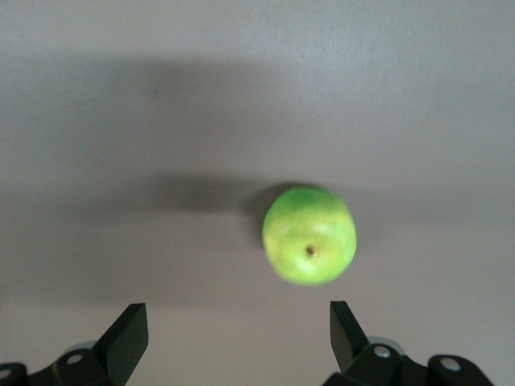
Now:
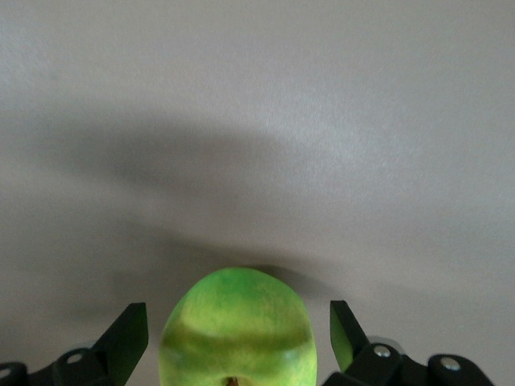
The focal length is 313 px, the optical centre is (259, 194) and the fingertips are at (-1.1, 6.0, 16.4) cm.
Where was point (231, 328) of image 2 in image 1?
[306, 217]
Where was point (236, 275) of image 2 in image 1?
[299, 191]
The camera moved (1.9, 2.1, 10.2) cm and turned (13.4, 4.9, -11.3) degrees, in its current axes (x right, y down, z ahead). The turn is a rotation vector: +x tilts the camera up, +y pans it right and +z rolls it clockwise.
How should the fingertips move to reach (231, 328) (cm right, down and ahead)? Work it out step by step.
Same point in image 1: (306, 217)
Lens distortion: small
With the camera's turn undone = (306, 217) rotated by (-13.4, -4.9, 11.3) degrees = (268, 299)
Parallax in x = 268 - 231 = 37 px
Pixels from centre = 268 - 259 = 9 px
Depth = (focal length · move right - pixels from centre · move ahead) / parallax = (313 · 1.9 - 9 · 10.2) / 37 = (594.7 - 91.8) / 37 = 502.9 / 37 = 13.6 cm
Right of the camera = (x - centre x) · depth / focal length = (231 - 259) · 13.6 / 313 = -1.2 cm
Down from the camera = (y - centre y) · depth / focal length = (328 - 194) · 13.6 / 313 = 5.8 cm
From the fingertips = (right, down, depth) - fingertips = (-1.2, 5.8, 13.6) - (-1.1, 6.0, 16.4) = (-0.1, -0.2, -2.8) cm
If I closed now, would that point be between the fingertips? maybe
